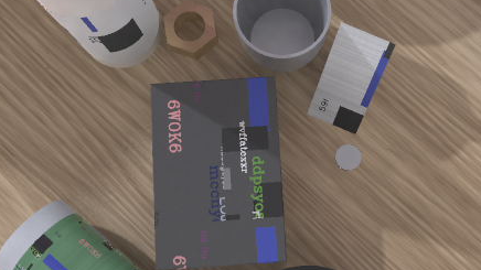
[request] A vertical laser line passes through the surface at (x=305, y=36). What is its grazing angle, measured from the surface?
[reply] 90°
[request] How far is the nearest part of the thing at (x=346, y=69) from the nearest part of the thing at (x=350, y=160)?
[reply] 9 millimeters
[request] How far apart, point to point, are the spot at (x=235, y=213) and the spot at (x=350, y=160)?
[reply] 108 millimeters
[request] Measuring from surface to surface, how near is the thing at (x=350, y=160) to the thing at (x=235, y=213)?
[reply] 43 millimeters
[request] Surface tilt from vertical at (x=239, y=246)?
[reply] 90°
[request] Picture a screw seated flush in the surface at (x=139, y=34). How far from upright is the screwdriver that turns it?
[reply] 90°
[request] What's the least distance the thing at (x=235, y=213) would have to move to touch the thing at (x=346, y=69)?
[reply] 23 millimeters
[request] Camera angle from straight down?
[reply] 10°
